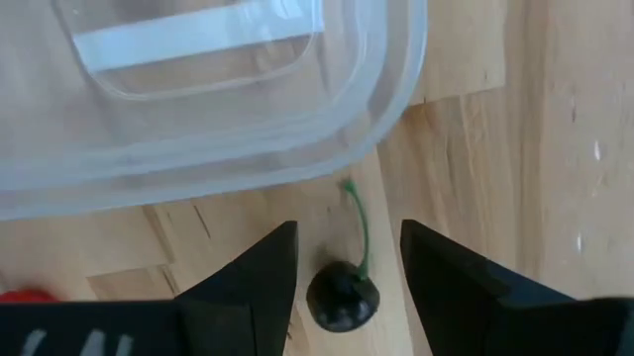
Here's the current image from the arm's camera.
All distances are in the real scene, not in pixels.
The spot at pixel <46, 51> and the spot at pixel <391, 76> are 4.7in apart.
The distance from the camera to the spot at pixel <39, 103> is 4.6in.
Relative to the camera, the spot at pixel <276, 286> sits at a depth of 2.9in.
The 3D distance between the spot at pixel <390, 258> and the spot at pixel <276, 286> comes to 2.5in.
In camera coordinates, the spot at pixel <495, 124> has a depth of 4.2in.
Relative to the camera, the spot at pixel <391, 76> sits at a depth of 4.1in.
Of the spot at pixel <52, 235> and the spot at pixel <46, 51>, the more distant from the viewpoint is the spot at pixel <52, 235>.
